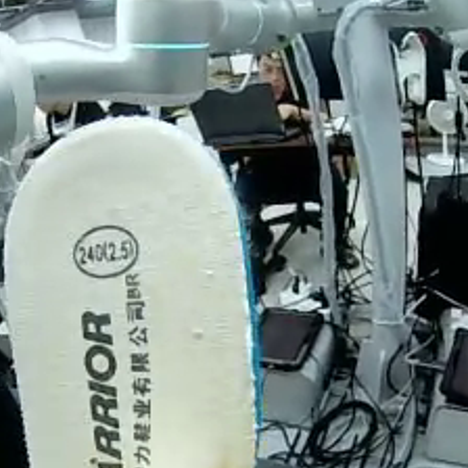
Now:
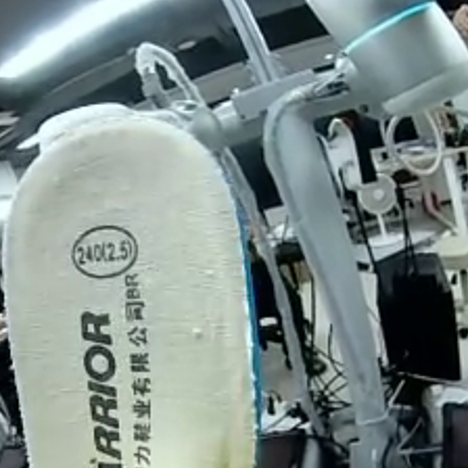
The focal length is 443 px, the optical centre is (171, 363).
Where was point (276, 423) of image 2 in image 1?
[298, 302]
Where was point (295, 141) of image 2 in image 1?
[366, 43]
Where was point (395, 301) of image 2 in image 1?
[437, 218]
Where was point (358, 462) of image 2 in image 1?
[366, 359]
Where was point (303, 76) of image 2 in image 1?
out of view
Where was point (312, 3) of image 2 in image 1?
out of view
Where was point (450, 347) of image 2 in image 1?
out of view
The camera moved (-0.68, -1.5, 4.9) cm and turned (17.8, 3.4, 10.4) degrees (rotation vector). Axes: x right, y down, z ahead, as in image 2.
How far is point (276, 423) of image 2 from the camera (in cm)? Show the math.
Match in image 1: (298, 302)
Lens distortion: small
Without the rotation = (298, 302) rotated by (-17.8, -3.4, -10.4) degrees = (269, 421)
Shift in x = 269 − 276 = -7 px, too small to triangulate
Estimated depth ≈ 132.0 cm
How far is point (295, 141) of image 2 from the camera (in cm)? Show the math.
Match in image 1: (366, 43)
Lens distortion: too large to triangulate
Estimated depth ≈ 76.3 cm
